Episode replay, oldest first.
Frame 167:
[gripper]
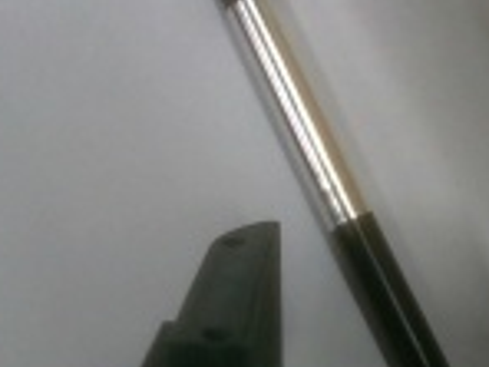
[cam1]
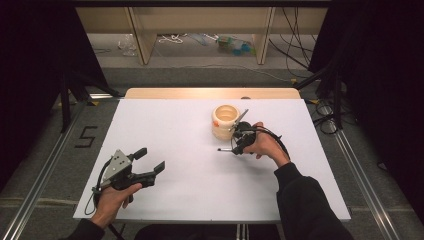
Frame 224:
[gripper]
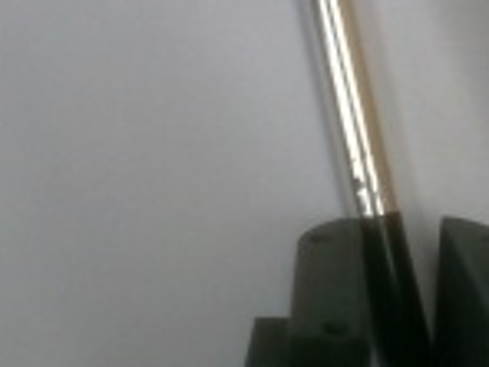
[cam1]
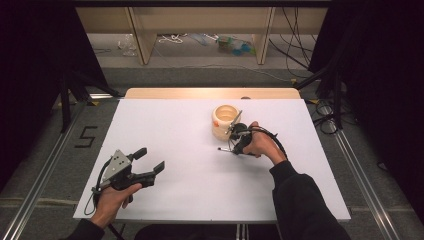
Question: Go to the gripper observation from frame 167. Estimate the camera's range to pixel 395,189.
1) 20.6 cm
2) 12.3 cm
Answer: 2) 12.3 cm

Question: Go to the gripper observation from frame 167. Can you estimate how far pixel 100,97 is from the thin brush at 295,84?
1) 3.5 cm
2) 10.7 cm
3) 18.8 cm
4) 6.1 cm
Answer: 1) 3.5 cm

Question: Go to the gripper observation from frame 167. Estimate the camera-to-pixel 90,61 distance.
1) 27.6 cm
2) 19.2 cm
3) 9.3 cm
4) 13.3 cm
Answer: 4) 13.3 cm

